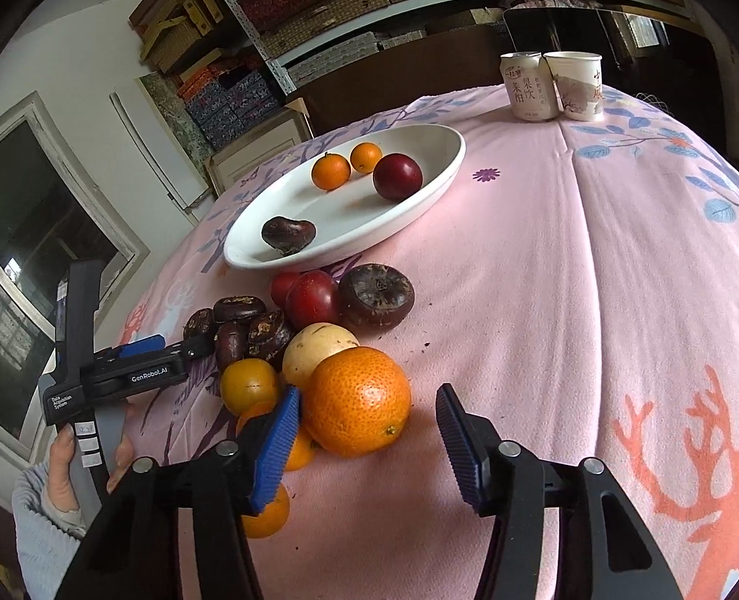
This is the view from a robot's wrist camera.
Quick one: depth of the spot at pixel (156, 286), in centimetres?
about 42.0 cm
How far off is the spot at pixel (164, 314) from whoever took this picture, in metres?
about 0.339 m
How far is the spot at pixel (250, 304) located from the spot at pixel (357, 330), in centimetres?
about 9.0 cm
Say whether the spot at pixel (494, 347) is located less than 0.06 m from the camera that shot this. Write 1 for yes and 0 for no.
0
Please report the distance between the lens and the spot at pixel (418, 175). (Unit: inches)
about 9.1 in
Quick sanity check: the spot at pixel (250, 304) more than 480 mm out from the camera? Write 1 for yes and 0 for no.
0
